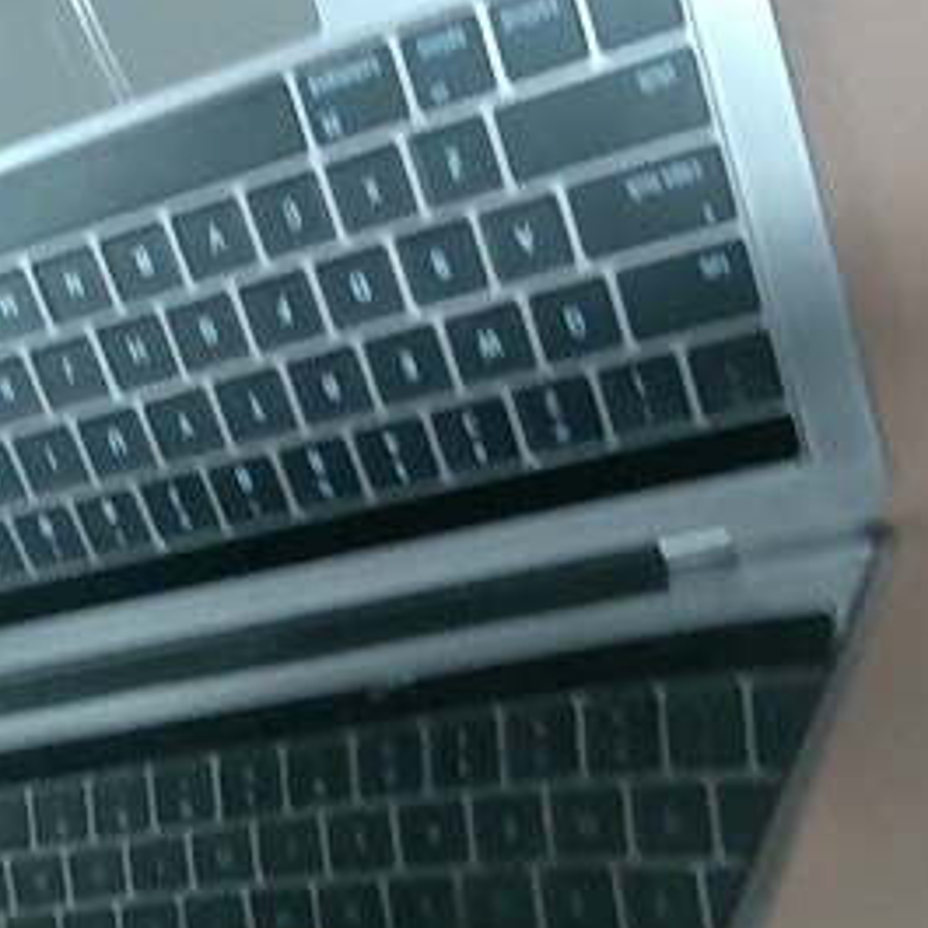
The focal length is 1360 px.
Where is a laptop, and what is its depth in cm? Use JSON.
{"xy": [155, 155], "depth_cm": 28.7}
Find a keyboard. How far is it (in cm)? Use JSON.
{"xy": [411, 285], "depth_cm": 28.1}
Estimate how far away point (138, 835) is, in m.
0.251
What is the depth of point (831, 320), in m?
0.262
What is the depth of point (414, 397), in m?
0.290
